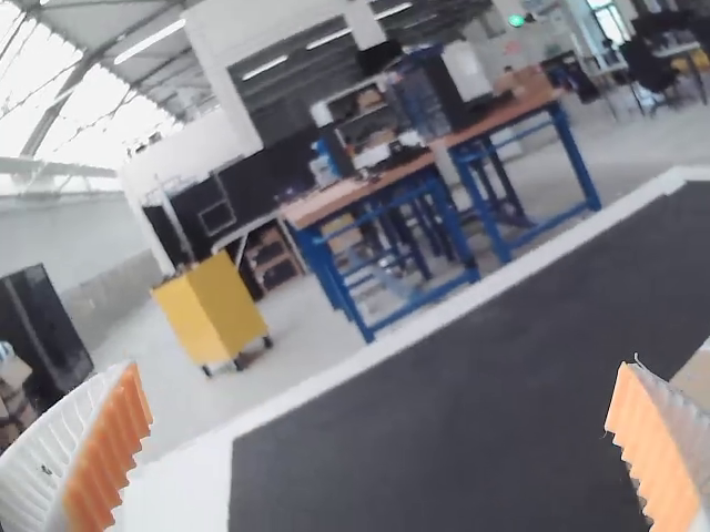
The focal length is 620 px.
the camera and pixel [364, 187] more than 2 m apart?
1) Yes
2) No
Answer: 1
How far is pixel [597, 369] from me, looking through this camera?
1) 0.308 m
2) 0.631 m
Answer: 2
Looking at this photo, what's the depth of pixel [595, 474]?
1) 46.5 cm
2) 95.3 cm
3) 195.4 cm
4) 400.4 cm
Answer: 1
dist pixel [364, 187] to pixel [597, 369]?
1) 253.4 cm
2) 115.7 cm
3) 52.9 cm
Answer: 1
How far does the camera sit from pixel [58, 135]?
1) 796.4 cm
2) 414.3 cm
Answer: 1
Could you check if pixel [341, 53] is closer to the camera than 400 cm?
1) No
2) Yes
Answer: 1
